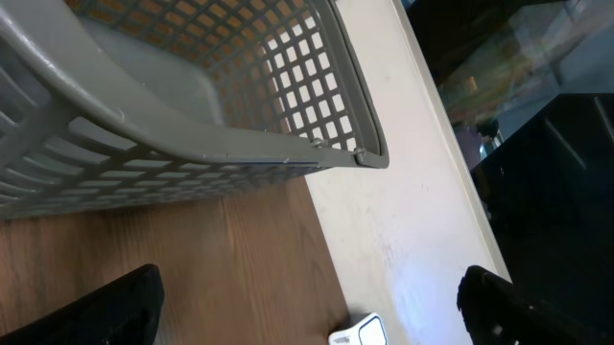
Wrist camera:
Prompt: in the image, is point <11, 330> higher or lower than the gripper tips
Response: Point <11, 330> is lower in the image.

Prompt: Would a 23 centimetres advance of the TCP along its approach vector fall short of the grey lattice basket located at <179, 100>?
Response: yes

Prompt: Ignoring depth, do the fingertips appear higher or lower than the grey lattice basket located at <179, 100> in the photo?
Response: In the photo, the fingertips appear lower than the grey lattice basket located at <179, 100>.

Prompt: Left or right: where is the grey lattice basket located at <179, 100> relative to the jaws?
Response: Confirmed: left.

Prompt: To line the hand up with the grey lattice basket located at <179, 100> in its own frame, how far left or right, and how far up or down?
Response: Go 19.5 centimetres to the left and 3.5 centimetres down.

